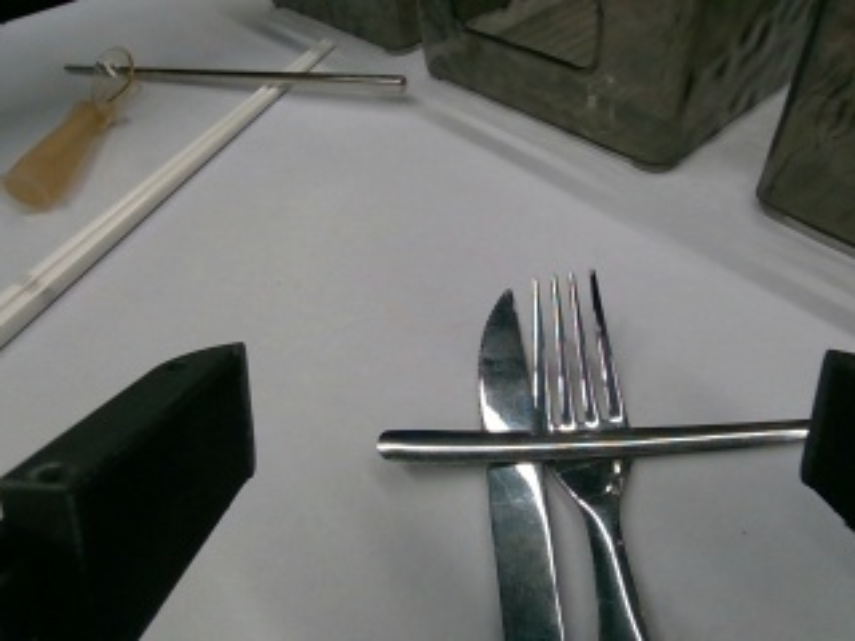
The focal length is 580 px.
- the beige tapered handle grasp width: 2 cm
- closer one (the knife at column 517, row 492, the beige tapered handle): the knife
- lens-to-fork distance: 14 cm
